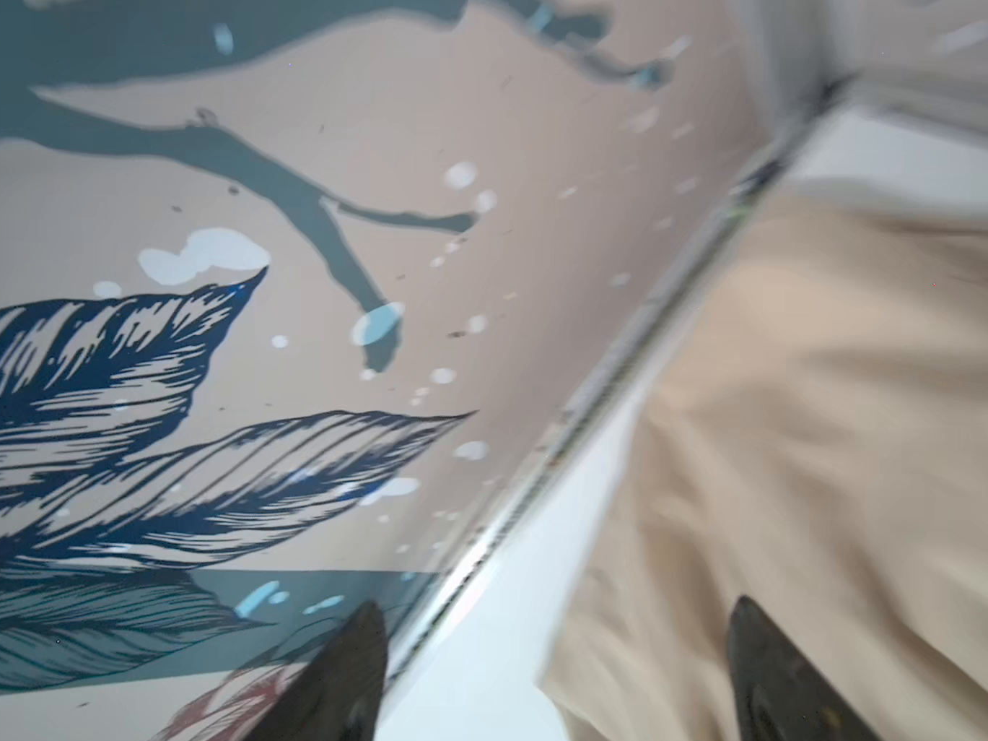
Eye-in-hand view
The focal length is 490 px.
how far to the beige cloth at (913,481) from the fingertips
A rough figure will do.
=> 7 in from the fingertips.
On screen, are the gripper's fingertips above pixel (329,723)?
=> Yes.
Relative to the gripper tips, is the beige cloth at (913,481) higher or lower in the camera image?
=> The beige cloth at (913,481) is higher in the camera image.
